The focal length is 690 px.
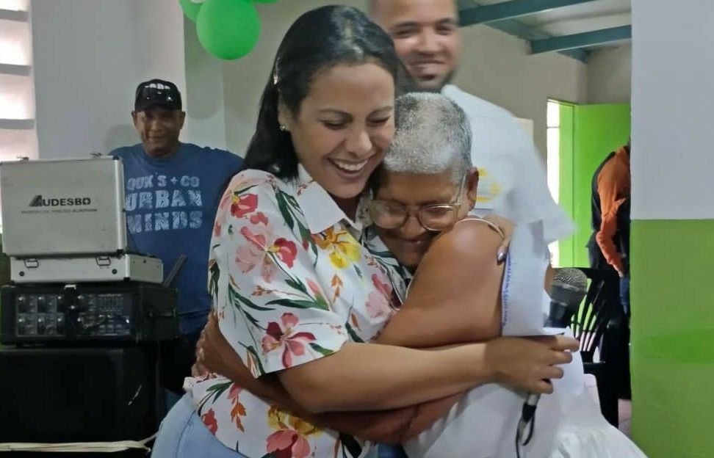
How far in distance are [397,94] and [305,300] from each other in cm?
31

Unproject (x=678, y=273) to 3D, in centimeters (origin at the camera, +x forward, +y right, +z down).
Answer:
(171, 80, 11)

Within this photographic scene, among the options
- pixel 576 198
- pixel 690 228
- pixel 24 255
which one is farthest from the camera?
pixel 576 198

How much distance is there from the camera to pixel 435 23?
1.06 m

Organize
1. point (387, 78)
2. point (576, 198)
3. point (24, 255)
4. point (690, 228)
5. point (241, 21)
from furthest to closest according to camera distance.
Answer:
point (576, 198) → point (241, 21) → point (24, 255) → point (690, 228) → point (387, 78)

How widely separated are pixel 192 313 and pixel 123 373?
0.65 m

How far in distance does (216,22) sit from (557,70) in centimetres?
258

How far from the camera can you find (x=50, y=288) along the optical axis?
7.02 ft

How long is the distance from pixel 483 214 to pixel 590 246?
104 inches

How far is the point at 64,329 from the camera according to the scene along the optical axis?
2127 mm

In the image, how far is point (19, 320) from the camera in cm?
216

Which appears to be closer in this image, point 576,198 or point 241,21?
point 241,21

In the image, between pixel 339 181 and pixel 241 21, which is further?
pixel 241 21

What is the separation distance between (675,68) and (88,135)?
97.8 inches

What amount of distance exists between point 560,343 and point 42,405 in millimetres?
1752

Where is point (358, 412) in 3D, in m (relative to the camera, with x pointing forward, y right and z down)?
(0.89, 0.00, 0.24)

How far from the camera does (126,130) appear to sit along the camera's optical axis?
3.26 m

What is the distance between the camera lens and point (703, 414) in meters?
1.69

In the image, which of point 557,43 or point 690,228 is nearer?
point 690,228

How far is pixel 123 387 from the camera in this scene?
2078 millimetres

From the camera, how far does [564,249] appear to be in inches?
145

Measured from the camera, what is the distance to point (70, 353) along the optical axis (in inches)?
82.1

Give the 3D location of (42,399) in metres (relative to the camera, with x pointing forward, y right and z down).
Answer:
(2.09, -0.95, 0.52)
